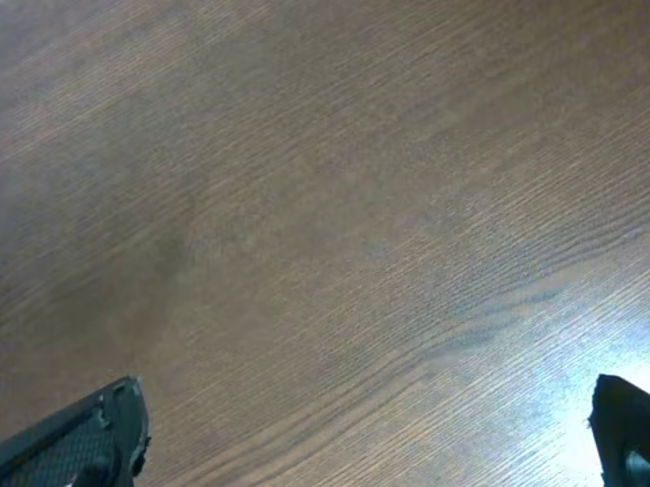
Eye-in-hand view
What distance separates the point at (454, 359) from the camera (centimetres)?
Approximately 27.5 centimetres.
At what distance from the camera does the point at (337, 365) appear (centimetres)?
Its depth is about 28.0 centimetres.
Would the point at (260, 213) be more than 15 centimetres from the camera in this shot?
yes
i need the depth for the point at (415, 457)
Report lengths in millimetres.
Somewhere near 268 millimetres.
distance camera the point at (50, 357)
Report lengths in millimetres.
Depth: 295 millimetres.
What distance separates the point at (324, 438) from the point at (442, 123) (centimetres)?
Estimated: 22.2 centimetres.
